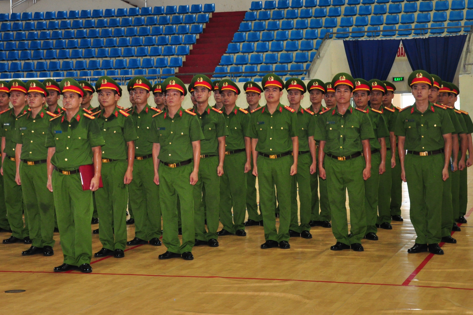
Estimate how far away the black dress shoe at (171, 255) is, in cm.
1043.4
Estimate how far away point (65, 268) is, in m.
9.804
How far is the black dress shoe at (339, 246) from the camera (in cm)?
1102.1
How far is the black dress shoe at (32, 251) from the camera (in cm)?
1113.2
